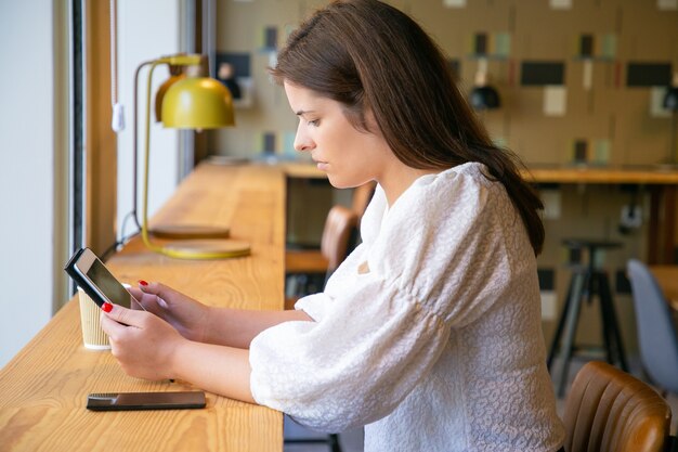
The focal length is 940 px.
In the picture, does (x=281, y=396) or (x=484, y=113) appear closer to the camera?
(x=281, y=396)

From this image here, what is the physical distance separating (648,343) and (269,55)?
288cm

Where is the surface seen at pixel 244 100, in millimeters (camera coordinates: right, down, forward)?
(-533, -707, 5293)

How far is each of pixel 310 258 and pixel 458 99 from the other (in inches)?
103

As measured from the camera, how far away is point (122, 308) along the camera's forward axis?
1.23 m

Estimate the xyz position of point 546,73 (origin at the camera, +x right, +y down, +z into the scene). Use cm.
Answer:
(118, -87, 536)

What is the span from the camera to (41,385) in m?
1.21

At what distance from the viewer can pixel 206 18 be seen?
16.8 ft

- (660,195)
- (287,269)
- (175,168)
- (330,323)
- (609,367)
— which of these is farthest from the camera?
(660,195)

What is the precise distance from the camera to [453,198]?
1.16 m

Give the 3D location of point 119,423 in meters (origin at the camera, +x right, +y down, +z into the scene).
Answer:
(-0.25, 0.22, 1.07)

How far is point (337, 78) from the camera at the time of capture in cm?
123

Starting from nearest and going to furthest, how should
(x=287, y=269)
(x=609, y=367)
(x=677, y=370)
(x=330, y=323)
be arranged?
1. (x=330, y=323)
2. (x=609, y=367)
3. (x=677, y=370)
4. (x=287, y=269)

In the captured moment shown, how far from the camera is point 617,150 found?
17.8 ft

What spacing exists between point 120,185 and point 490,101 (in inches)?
102

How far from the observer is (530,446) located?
1247mm

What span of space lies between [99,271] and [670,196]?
4.47 meters

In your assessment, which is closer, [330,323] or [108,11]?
[330,323]

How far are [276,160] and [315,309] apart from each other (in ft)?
12.6

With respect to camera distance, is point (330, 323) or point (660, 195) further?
point (660, 195)

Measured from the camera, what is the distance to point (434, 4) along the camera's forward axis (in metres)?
5.27

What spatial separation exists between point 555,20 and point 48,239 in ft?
13.2

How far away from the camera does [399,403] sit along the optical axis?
1.13 meters
